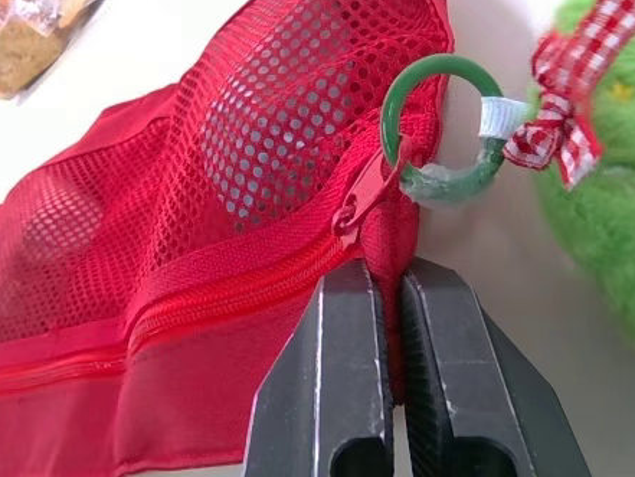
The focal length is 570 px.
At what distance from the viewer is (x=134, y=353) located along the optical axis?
0.14 meters

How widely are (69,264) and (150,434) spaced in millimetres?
92

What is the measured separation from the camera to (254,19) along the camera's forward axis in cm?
15.8

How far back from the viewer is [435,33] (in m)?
0.12

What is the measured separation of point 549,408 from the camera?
2.41 inches

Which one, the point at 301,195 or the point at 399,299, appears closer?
the point at 399,299

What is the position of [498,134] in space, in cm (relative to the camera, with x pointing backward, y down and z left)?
(-8.5, -1.6, -2.7)

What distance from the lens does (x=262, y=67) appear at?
5.69 inches

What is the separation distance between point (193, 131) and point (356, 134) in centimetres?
5.6

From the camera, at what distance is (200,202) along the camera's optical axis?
143 mm

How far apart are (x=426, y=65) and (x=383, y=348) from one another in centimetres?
5.1

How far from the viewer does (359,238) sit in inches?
3.68

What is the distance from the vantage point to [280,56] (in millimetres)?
144

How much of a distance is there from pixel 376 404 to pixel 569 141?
0.05 meters

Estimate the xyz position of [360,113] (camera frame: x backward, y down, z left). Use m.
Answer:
(-0.127, -0.028, -0.010)

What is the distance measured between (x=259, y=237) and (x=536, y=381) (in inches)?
3.00

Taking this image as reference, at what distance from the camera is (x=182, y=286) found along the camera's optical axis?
0.445 ft

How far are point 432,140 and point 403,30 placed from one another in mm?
43

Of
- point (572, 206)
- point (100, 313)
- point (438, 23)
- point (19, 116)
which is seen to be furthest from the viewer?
point (19, 116)

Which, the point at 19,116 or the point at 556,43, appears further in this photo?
the point at 19,116

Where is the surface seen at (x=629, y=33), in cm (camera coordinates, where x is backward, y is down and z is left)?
(-8.3, -3.0, -4.6)

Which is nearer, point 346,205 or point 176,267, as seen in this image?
point 346,205

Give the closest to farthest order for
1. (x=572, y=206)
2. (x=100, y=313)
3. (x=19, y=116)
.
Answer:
1. (x=572, y=206)
2. (x=100, y=313)
3. (x=19, y=116)
